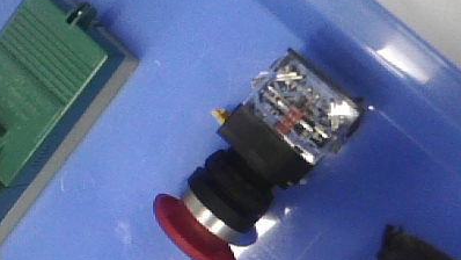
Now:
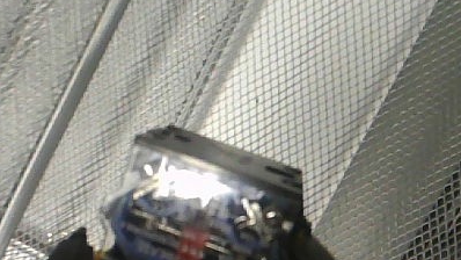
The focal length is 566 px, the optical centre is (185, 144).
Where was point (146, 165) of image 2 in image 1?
moved
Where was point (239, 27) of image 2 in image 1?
out of view
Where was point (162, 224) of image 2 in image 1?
moved
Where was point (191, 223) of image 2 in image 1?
moved
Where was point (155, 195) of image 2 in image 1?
moved
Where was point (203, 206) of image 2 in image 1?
moved
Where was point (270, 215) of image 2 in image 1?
moved
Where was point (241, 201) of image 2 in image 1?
moved
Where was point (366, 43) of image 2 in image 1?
out of view
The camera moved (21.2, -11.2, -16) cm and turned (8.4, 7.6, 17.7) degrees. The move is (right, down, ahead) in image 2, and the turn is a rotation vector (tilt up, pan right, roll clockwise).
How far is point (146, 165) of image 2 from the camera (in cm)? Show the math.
Same point in image 1: it moved, so can't triangulate
Estimated depth ≈ 10.9 cm
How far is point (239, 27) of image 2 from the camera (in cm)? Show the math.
Same point in image 1: out of view, so can't triangulate
Estimated depth ≈ 33.7 cm
